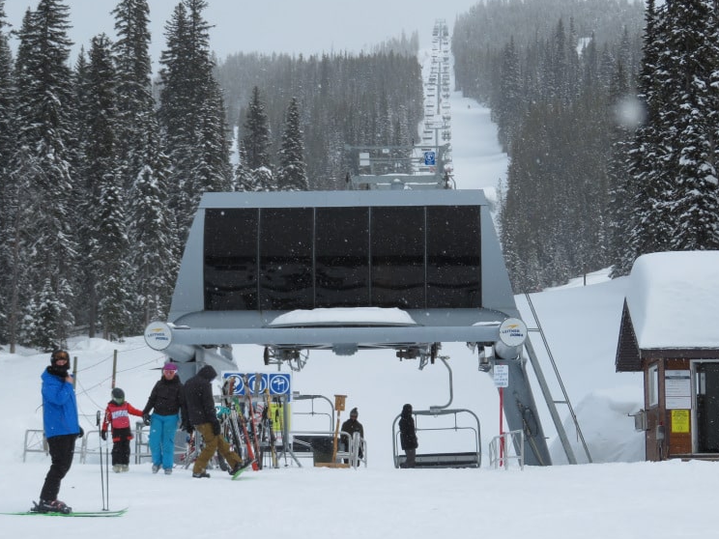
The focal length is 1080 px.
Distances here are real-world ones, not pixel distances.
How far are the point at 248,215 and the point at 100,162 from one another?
1360 inches

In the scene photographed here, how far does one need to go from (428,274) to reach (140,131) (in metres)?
42.7

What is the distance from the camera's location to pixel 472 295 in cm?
2308

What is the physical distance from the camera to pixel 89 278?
57918mm

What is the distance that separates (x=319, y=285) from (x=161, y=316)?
114ft

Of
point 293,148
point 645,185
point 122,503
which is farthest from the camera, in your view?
point 293,148

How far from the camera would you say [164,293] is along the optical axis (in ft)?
185

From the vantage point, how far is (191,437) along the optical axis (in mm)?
17753

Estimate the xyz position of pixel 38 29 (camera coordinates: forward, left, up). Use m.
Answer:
(52.03, 15.66, 11.70)

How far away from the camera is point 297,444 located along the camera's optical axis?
851 inches

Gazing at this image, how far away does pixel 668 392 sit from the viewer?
1966cm

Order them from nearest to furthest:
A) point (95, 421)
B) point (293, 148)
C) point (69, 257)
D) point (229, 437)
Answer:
point (229, 437), point (95, 421), point (69, 257), point (293, 148)

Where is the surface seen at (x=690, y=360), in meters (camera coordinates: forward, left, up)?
(19.94, -6.03, -1.66)

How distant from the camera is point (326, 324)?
71.8 ft

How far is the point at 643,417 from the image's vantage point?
70.5ft

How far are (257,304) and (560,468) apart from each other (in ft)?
26.7

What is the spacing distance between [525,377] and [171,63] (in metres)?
48.1

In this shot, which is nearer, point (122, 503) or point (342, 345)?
point (122, 503)

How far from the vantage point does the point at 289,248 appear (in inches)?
912

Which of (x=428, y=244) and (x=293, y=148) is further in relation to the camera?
(x=293, y=148)

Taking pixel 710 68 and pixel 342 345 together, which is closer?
pixel 342 345

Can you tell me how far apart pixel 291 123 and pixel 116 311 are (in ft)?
75.4

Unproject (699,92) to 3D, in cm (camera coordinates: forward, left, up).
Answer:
(3754, -1173, 613)
